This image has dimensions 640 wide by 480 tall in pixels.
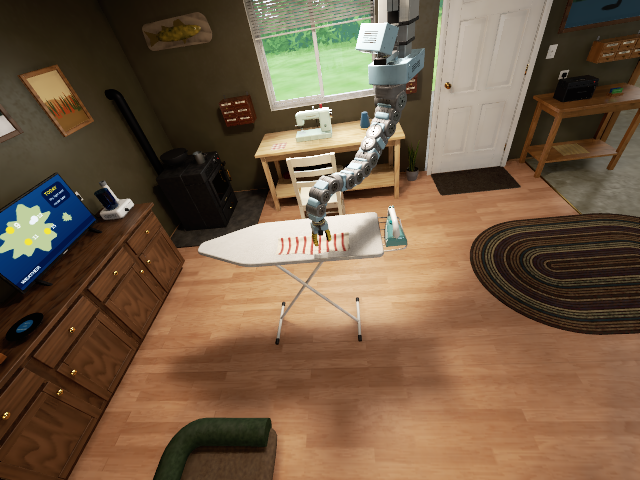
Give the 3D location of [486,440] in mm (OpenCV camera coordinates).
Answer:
(902, 1086, 1556)

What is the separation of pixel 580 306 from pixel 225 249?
2.461 m

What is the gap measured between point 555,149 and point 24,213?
4804 mm

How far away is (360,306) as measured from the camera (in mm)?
2322

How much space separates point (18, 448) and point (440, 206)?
3566mm

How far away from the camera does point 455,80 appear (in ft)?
9.622

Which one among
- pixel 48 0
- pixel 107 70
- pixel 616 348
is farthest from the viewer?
pixel 107 70

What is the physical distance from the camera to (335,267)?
105.74 inches

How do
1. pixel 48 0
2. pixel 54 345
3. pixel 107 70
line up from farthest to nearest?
1. pixel 107 70
2. pixel 48 0
3. pixel 54 345

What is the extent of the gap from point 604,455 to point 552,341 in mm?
618

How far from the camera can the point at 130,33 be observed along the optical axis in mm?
2870

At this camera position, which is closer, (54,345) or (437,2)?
(54,345)

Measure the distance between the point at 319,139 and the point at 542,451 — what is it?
2.931m

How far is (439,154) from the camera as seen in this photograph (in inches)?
135.88

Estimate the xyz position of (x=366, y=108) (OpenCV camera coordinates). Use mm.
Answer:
(524, -1483, 3240)

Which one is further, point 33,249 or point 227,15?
point 227,15

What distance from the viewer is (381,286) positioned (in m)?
2.438

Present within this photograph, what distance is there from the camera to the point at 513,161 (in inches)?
139.89

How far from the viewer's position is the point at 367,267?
8.607ft

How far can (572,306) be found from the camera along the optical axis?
2039 millimetres

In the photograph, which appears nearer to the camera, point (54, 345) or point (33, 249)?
point (54, 345)

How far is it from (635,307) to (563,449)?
119.6 centimetres

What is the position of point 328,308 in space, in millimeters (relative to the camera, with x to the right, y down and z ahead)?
(70, 562, 2355)
